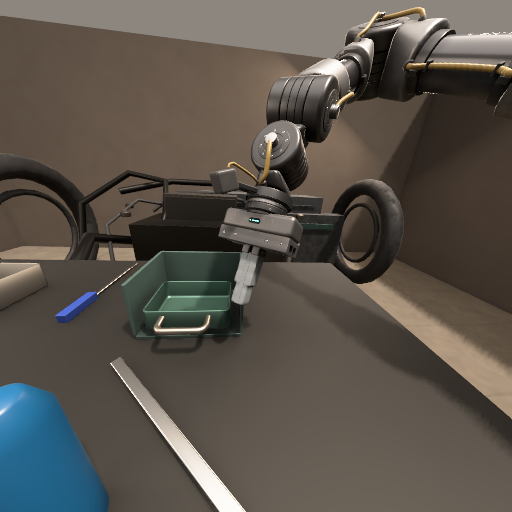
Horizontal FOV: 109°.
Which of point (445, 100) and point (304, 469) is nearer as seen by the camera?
point (304, 469)

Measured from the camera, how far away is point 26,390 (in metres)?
0.10

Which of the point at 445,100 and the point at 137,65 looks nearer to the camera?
the point at 137,65

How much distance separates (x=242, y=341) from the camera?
12.59 inches

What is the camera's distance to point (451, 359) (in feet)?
4.14

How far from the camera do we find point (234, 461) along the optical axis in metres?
0.18

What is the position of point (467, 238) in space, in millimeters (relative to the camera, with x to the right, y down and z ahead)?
(2497, -207, 2142)

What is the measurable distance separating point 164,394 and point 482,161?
341.7cm

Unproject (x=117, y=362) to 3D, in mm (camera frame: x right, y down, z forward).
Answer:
(-196, 151, 257)

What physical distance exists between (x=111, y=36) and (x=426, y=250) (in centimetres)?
478.1

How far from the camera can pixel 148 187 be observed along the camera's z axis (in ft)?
5.41

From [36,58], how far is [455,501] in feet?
13.53

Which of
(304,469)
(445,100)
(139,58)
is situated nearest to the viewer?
(304,469)

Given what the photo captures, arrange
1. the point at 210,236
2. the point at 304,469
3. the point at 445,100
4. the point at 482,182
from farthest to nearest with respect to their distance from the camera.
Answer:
the point at 445,100 > the point at 482,182 > the point at 210,236 > the point at 304,469

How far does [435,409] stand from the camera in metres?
0.23

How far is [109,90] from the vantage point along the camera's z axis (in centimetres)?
222.8

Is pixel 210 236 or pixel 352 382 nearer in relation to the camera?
pixel 352 382

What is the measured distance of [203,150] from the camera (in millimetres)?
2548

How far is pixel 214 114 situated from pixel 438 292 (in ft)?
11.65

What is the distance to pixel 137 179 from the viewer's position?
2.61 metres

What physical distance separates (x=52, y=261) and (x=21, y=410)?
0.71m

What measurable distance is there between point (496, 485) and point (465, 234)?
10.005 ft

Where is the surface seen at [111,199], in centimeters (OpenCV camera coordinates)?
(-212.8, -83.2, 267.2)
